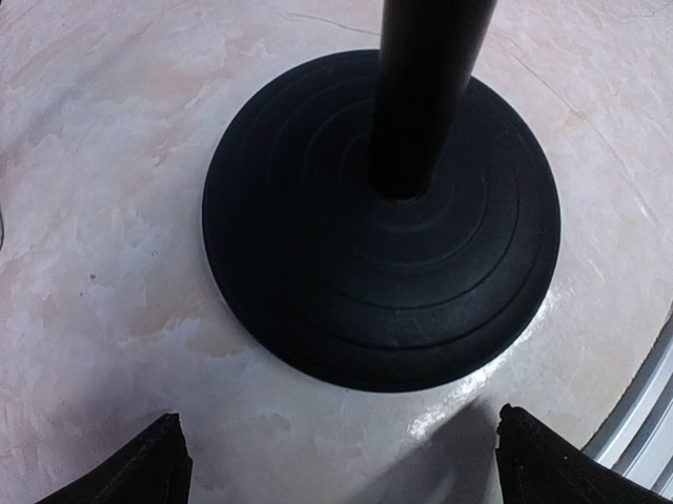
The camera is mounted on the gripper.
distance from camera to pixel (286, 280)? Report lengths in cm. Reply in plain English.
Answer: It's 9.7 centimeters away.
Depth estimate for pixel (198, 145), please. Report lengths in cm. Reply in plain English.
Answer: Estimated at 12.1 centimeters.
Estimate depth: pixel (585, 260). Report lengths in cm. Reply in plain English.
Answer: I'd say 11.3 centimeters.
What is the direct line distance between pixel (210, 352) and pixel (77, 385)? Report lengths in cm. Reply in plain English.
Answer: That's roughly 5.3 centimeters.
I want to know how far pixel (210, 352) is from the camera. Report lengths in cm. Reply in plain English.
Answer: About 10.3 centimeters from the camera.
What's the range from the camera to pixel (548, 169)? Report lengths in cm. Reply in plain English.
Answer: Its depth is about 10.9 centimeters.
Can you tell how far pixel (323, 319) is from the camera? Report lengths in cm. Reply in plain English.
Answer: Pixel (323, 319) sits about 9.5 centimeters away.
